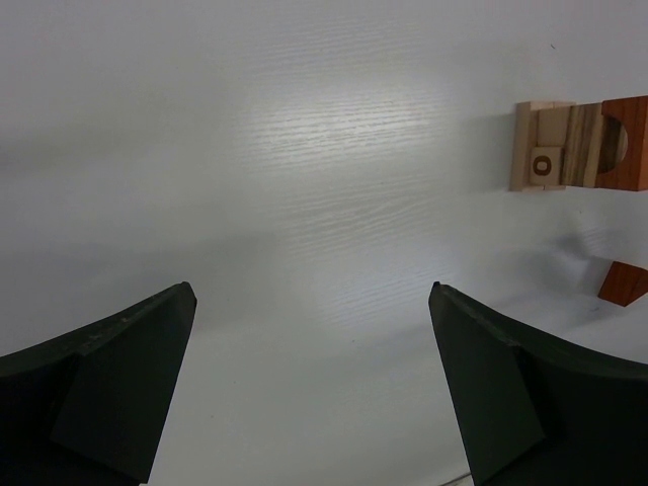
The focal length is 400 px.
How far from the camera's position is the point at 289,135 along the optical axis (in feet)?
0.920

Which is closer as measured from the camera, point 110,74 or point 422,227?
point 110,74

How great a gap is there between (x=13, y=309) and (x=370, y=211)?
0.251m

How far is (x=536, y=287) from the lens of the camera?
15.03 inches

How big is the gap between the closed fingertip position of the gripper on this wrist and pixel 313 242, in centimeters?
15.5

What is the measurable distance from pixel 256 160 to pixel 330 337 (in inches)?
6.00

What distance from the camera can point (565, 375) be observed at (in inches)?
2.60

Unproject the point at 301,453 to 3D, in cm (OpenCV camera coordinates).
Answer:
(-2.3, 18.1, 34.1)

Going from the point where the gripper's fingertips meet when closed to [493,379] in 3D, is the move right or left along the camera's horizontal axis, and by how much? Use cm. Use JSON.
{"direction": "right", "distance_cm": 4.7}

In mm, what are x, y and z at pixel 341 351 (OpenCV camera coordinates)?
(12, 90, 331)

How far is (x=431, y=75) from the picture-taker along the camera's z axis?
303 millimetres

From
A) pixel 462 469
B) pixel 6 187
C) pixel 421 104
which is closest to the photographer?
pixel 6 187

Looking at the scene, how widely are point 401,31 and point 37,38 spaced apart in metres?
0.233

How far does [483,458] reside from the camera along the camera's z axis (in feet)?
0.336

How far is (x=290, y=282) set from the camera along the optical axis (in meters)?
0.304

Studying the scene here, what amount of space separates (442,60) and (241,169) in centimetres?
17.6

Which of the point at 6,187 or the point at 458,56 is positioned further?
the point at 458,56

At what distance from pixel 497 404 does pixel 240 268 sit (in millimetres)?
224

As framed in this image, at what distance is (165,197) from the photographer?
0.265 meters

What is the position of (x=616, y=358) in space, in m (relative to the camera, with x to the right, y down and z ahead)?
(0.057, 0.023, 0.078)

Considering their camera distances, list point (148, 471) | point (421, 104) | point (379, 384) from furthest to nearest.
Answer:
point (379, 384) > point (421, 104) > point (148, 471)

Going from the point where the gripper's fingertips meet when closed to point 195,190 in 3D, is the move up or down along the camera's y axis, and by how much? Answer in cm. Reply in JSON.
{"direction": "up", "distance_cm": 5.4}

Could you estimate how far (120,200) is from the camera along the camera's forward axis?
0.843 ft

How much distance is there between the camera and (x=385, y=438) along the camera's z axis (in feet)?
1.198

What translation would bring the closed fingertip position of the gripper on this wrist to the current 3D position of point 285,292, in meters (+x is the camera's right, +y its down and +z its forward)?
(-0.026, 0.019, 0.155)

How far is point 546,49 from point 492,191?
125mm
